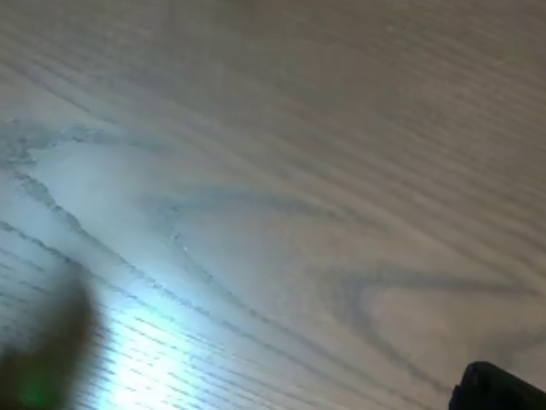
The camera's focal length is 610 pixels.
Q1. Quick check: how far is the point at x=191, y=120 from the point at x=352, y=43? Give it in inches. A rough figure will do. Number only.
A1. 4

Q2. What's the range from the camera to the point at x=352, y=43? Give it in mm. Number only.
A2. 329

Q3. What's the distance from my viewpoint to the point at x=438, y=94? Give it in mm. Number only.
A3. 342

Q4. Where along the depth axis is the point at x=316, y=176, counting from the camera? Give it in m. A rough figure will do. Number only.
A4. 0.34

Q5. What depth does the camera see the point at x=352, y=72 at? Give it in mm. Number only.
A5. 332

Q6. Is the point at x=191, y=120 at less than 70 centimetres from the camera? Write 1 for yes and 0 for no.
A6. 1

